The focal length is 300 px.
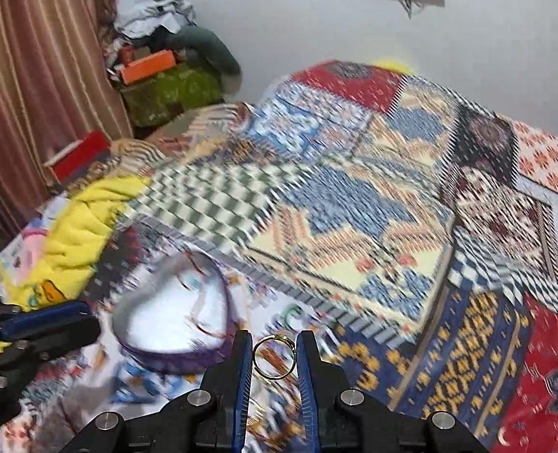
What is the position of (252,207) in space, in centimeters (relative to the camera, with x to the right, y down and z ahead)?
(-2.6, -1.9, 30.4)

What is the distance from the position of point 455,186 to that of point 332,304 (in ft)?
1.229

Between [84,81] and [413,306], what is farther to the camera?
[84,81]

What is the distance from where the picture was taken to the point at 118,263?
0.304m

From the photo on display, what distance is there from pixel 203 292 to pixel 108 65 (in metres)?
1.884

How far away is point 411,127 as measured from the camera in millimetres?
539

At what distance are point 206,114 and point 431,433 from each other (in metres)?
1.184

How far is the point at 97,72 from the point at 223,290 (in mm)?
1881

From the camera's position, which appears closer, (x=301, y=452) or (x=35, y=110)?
(x=301, y=452)

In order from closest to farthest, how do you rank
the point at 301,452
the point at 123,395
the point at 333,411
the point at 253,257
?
the point at 333,411, the point at 301,452, the point at 123,395, the point at 253,257

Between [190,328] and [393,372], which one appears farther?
[190,328]

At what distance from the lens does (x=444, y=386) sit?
16.4 centimetres

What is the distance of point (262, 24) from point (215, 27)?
31.1 cm

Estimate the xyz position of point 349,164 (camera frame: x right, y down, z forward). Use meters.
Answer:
(0.112, -0.101, 0.466)

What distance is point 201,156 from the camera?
2.001 ft

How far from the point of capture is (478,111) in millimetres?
557

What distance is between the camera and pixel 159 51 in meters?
1.291

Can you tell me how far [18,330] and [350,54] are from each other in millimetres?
1520

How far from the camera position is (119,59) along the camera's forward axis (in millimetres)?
1400

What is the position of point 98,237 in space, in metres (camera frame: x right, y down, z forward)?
(-0.315, 0.011, 0.458)

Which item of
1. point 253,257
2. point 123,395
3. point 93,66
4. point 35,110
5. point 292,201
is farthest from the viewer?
point 93,66

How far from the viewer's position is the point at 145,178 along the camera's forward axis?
557 mm

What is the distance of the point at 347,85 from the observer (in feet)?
2.017
